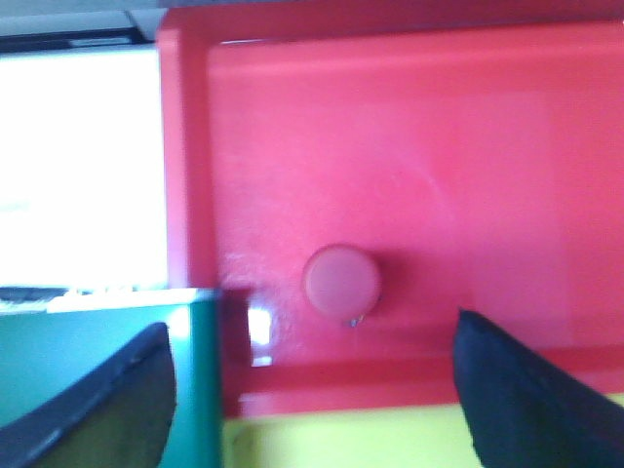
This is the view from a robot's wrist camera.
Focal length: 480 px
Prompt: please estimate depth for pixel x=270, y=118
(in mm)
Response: 319 mm.

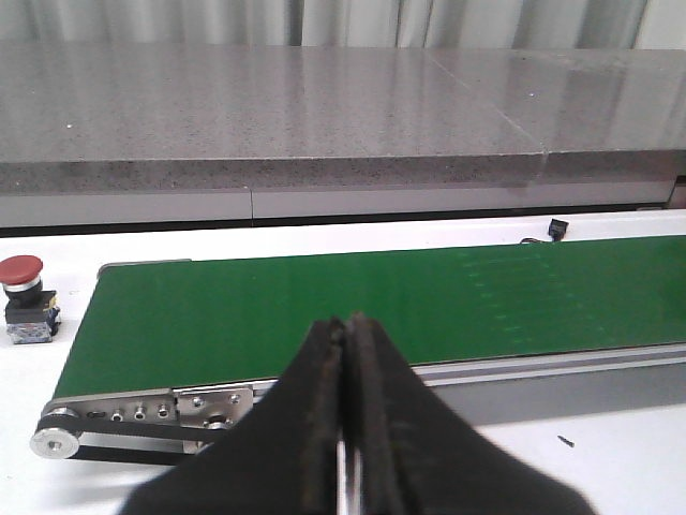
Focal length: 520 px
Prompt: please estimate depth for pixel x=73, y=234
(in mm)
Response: 645 mm.

